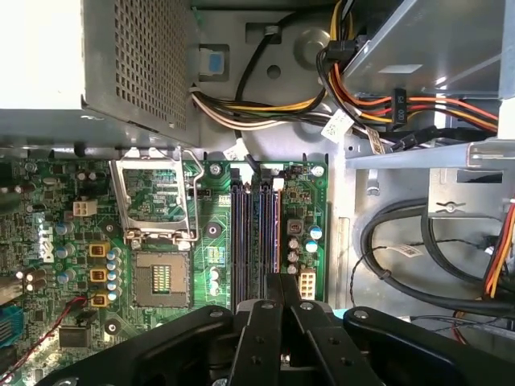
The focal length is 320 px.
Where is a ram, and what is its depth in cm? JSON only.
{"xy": [278, 233], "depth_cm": 21.7}
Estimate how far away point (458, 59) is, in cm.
14.8
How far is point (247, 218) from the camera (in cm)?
22.2
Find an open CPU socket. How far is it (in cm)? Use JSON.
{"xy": [162, 277], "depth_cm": 23.1}
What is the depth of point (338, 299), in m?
0.243
